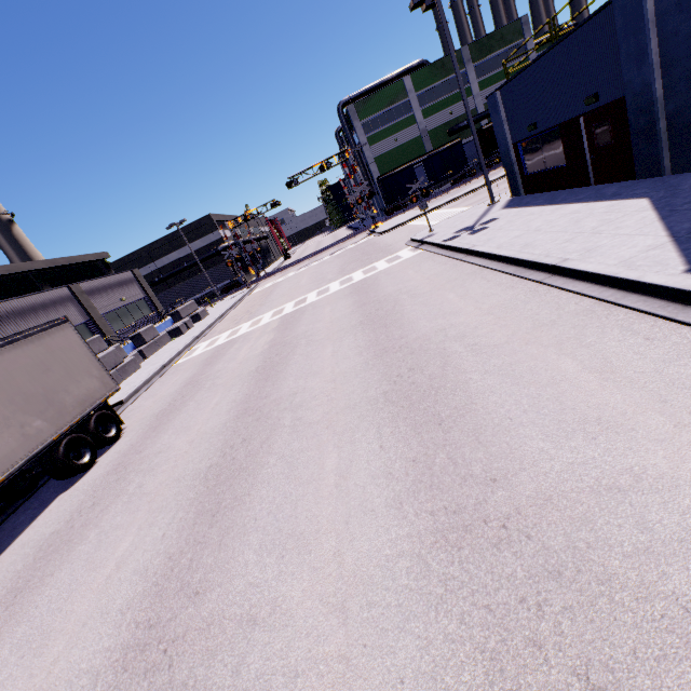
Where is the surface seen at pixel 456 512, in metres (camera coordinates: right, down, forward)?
(1.17, 1.76, 3.65)

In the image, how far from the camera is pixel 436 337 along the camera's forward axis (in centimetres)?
766

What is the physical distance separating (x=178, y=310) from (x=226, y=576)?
29.8 meters

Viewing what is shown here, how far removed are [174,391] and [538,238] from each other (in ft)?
44.9

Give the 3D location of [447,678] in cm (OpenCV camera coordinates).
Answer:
(74, 241, 250)

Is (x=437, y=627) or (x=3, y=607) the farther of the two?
(x=3, y=607)

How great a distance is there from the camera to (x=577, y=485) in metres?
3.35

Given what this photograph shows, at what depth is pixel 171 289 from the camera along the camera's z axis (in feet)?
159

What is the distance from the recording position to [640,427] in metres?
3.61

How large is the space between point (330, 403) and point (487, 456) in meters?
3.53

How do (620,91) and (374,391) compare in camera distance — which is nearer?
(374,391)

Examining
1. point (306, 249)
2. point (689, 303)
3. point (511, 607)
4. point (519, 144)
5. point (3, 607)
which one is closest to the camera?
point (511, 607)

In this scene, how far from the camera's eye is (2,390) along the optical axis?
8336 millimetres

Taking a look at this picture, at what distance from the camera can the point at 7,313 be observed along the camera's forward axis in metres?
18.6

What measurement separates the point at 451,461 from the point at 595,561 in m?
1.71

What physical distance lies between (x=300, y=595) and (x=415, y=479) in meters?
1.76

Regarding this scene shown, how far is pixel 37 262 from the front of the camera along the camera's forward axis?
30.8 meters

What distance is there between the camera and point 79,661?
4020mm

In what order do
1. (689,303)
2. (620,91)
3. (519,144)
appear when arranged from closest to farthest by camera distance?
1. (689,303)
2. (620,91)
3. (519,144)

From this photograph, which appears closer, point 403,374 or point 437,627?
point 437,627

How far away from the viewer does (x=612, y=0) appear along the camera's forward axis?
9438 mm

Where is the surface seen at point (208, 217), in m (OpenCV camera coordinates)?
(-19.59, -18.35, 49.56)

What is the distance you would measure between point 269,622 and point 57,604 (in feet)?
13.1
